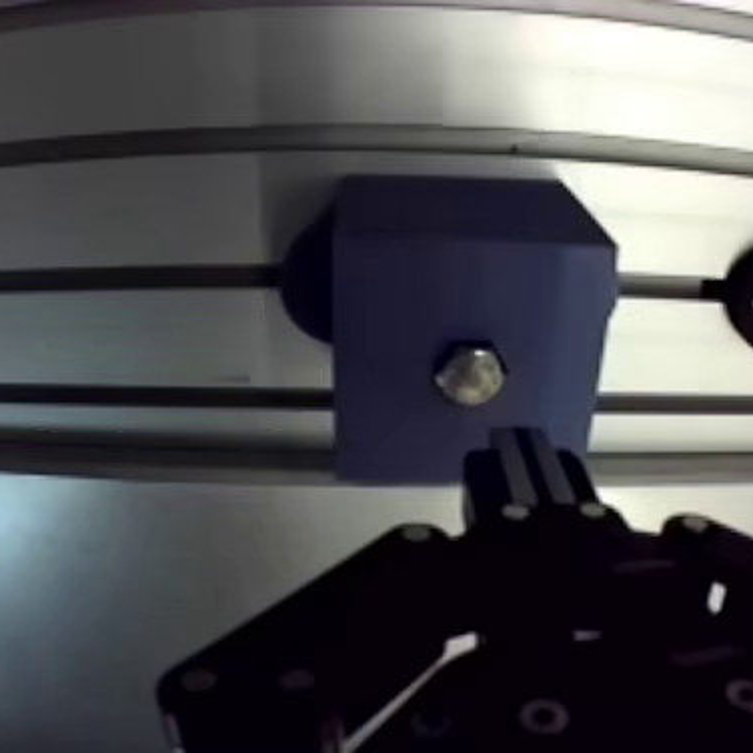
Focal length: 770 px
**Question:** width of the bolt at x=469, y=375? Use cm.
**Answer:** 2cm

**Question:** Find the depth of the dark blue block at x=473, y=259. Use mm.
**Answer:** 194mm

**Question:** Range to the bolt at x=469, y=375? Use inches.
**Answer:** 8in

